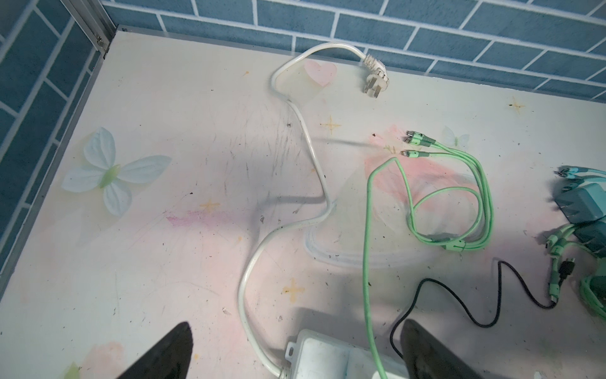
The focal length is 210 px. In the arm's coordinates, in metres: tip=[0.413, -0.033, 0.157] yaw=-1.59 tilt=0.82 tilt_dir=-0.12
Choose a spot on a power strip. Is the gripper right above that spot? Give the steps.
Power strip: at (327, 356)
Where the gripper would land: (277, 306)
Offset right in the image ≈ 0.052 m
Offset up in the image ≈ -0.043 m
Image right, in the arm's axes = (cos(yaw), sin(yaw)) = (cos(-1.59), sin(-1.59)) = (-0.019, -1.000)
Image up, in the arm's axes = (-sin(yaw), cos(yaw)) = (1.000, -0.019)
Move = offset right × image right + offset up × image up = 0.052 × (-0.019, -1.000) + (-0.043) × (1.000, -0.019) = (-0.044, -0.051) m
New position = tip + move = (0.413, -0.033) + (-0.044, -0.051) = (0.369, -0.084) m
Distance to move = √((-0.044)² + (-0.051)²) = 0.067 m
Lined up (within 0.02 m)? 0.067 ≥ 0.02, so no
